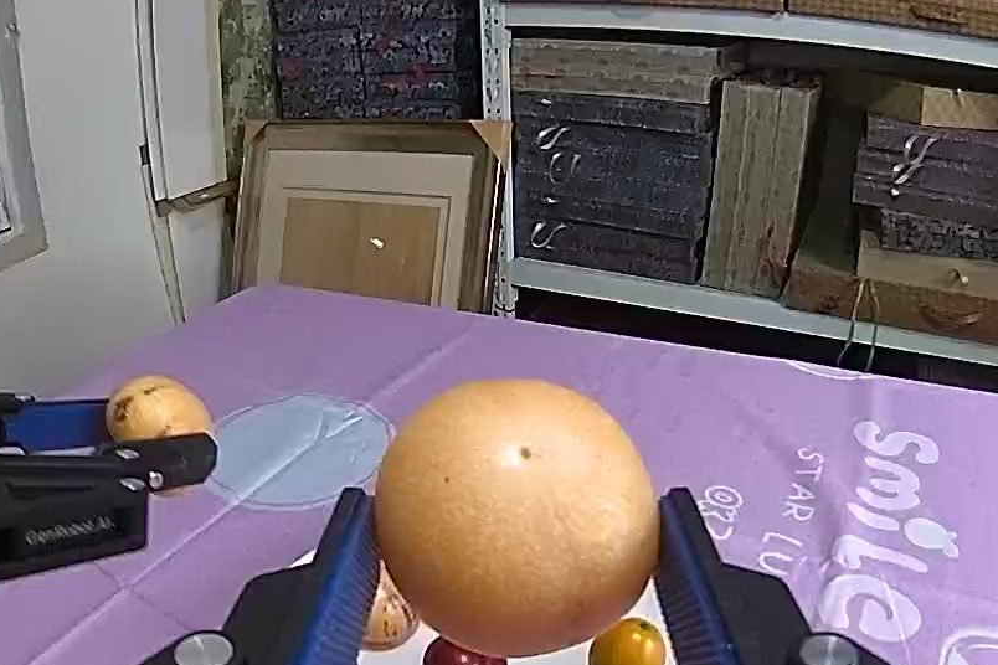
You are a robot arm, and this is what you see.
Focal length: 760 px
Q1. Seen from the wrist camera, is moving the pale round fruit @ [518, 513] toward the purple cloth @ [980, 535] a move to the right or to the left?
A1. right

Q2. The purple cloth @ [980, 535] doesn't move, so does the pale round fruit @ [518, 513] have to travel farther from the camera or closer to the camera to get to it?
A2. farther

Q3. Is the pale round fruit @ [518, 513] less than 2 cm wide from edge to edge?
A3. no

